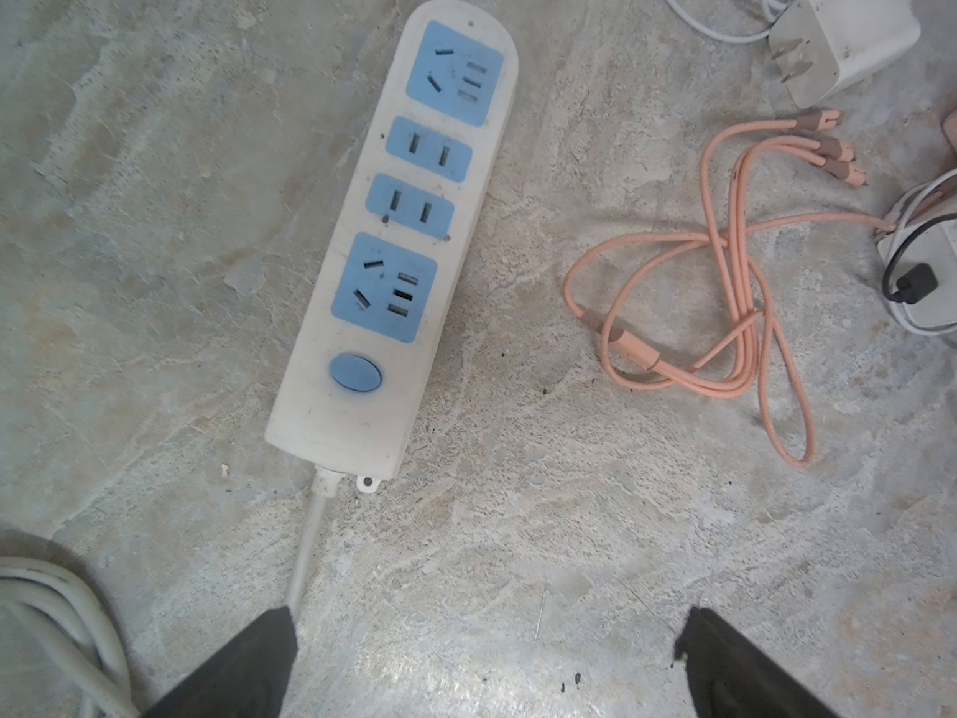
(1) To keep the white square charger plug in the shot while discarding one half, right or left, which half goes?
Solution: Left
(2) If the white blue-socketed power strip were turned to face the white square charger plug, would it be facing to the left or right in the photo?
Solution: Right
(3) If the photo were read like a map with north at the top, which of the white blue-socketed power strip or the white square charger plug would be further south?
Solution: The white blue-socketed power strip
